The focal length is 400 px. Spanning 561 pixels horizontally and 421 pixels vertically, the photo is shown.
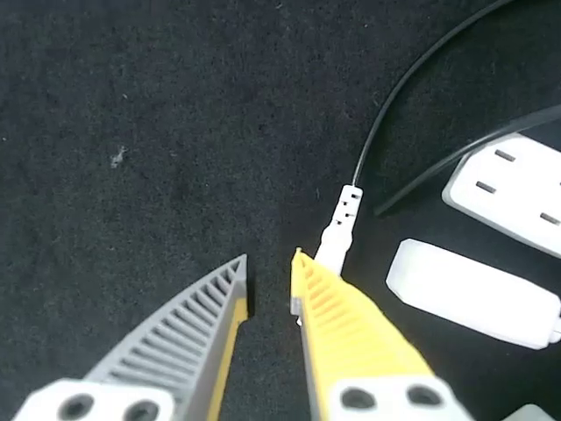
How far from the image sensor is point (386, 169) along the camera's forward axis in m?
0.157

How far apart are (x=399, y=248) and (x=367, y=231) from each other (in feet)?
0.046

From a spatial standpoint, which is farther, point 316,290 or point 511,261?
point 511,261

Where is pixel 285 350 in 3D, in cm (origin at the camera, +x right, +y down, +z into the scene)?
(0.6, 5.9, 16.4)

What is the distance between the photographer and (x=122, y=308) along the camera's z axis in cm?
16.9

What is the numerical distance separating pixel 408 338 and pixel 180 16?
158mm

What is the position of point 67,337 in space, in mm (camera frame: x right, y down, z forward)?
(-87, 57, 172)

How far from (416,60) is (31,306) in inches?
7.47

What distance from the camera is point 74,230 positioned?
17.0 centimetres

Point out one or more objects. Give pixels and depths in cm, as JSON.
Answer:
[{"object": "small white plug", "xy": [337, 230], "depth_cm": 14.3}, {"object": "plain white block", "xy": [478, 288], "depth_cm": 12.6}, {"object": "white two-slot socket", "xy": [504, 184], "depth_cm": 13.4}]

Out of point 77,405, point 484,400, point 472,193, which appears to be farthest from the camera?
point 484,400

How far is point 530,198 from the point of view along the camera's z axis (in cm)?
13.3

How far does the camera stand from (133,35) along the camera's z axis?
16.4cm

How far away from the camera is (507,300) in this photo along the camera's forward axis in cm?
12.5

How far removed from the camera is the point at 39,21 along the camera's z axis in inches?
6.61

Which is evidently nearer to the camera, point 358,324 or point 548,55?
point 358,324

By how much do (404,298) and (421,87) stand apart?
0.081 meters

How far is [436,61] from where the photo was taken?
0.506 feet
